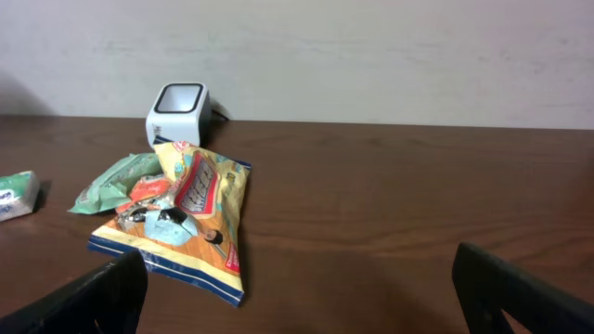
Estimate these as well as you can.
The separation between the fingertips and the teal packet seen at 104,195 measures 34 centimetres.
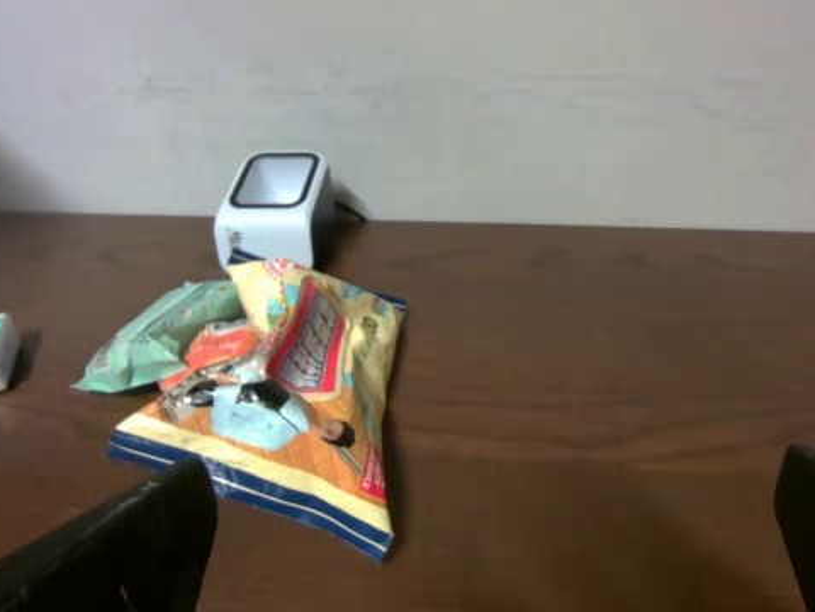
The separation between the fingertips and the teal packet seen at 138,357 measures 34 centimetres.
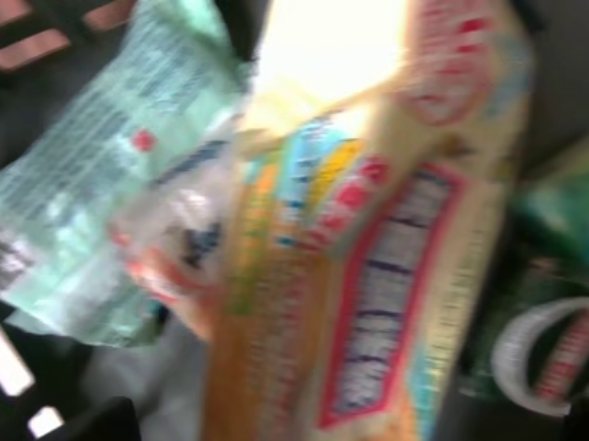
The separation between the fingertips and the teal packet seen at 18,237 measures 11 centimetres.
